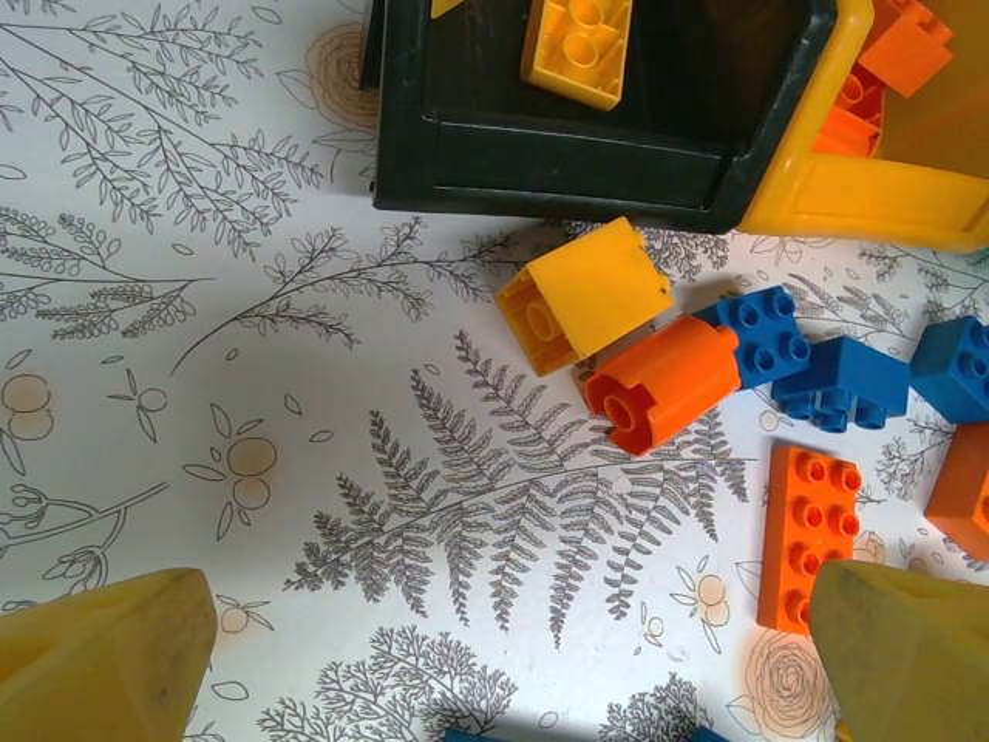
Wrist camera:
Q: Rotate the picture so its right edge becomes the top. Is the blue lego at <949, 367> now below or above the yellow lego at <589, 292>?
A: above
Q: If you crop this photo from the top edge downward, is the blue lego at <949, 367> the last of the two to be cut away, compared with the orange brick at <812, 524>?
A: no
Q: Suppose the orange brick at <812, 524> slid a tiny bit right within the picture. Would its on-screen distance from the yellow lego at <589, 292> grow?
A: yes
